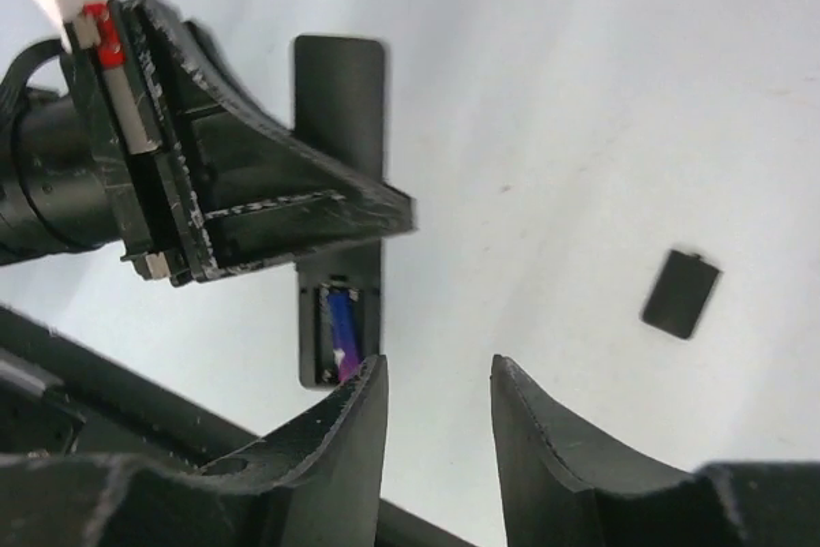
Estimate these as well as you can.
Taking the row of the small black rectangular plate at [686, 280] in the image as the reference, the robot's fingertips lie below it.
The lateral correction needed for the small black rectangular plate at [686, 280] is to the right.
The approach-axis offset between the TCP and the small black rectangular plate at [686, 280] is 17.6 cm.
